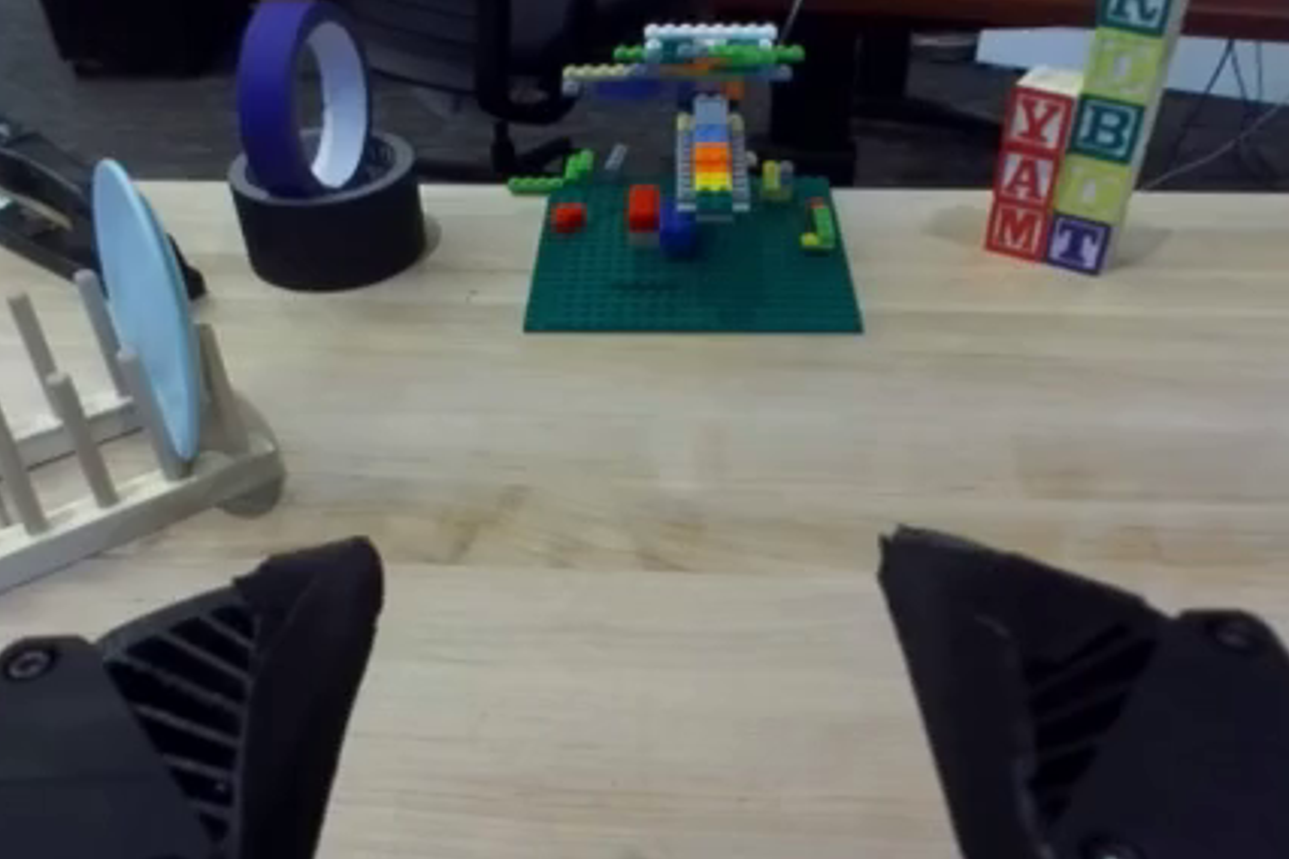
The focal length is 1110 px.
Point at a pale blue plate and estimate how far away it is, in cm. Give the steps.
Position in the image: (137, 255)
Endpoints: (112, 162), (186, 458)
Apparent size = sqrt((186 - 112)**2 + (458 - 162)**2) = 305 px
Actual size ~ 10.8 cm
Distance from the camera = focal length * actual size / apparent size = 1110 * 10.8 / 305 = 39.3 cm
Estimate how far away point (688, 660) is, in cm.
37.0
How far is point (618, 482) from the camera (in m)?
0.441
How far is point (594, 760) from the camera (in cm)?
34.1
